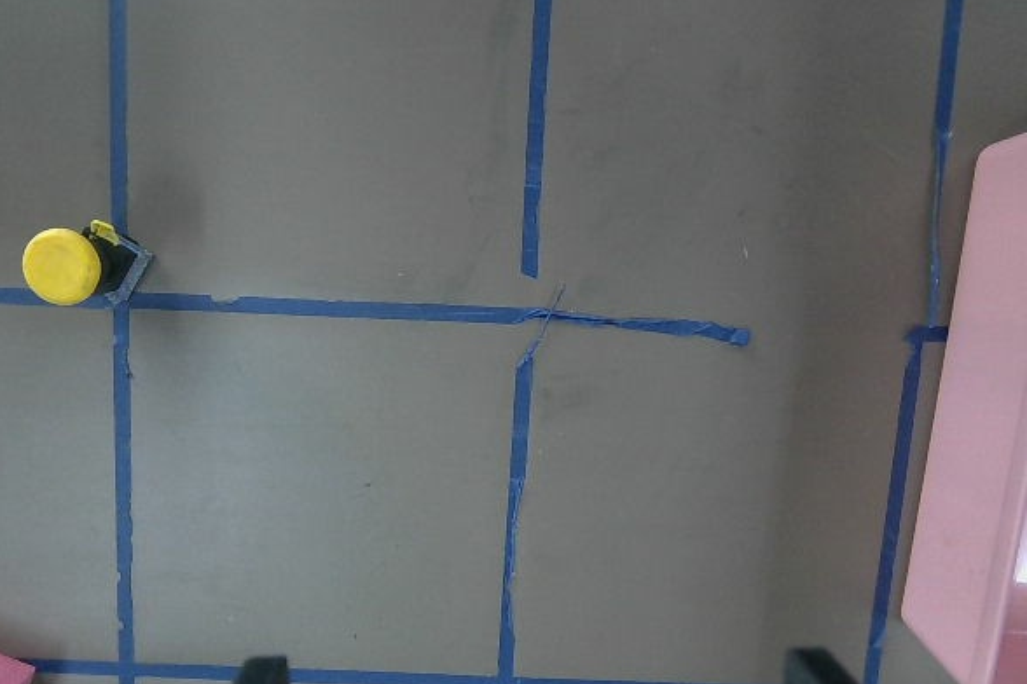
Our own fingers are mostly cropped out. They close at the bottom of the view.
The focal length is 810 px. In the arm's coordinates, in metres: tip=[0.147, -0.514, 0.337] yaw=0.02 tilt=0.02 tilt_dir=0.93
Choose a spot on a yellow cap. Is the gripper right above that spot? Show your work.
Yellow cap: pixel (62, 267)
Going straight down, the gripper lands at: (489, 426)
Offset right in the image ~ -0.211 m
Offset up in the image ~ 0.098 m
Image right, in the arm's axes = (cos(yaw), sin(yaw)) = (cos(0.02), sin(0.02)) = (1.000, 0.020)
Image up, in the arm's axes = (-sin(yaw), cos(yaw)) = (-0.020, 1.000)
Move = offset right * image right + offset up * image up = -0.211 * (1.000, 0.020) + 0.098 * (-0.020, 1.000) = (-0.213, 0.094) m
Goal = tip + move = (0.147, -0.514) + (-0.213, 0.094) = (-0.066, -0.420) m
Length of the move = sqrt((-0.213)**2 + 0.094**2) = 0.233 m
Lined up (within 0.02 m)? 0.233 >= 0.02, so no
